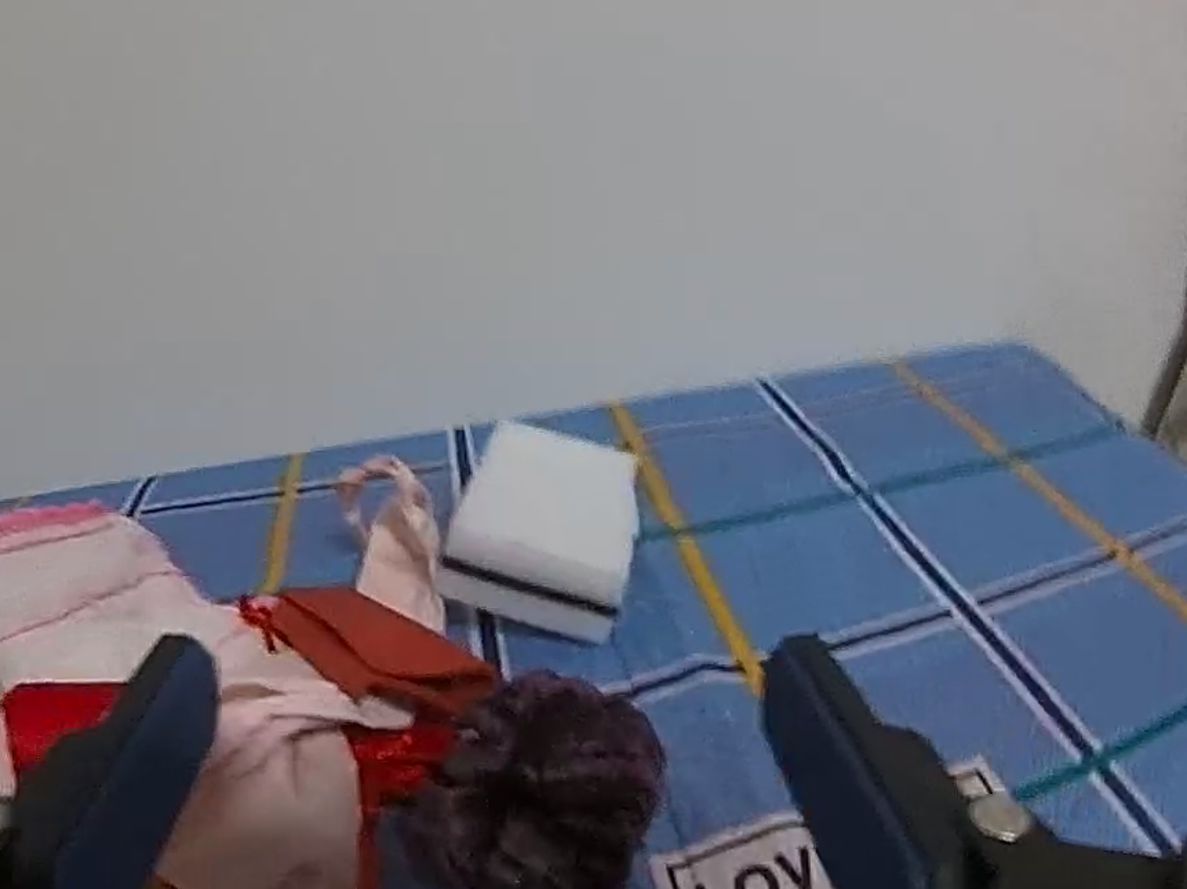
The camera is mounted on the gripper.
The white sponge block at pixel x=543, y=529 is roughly six centimetres across.
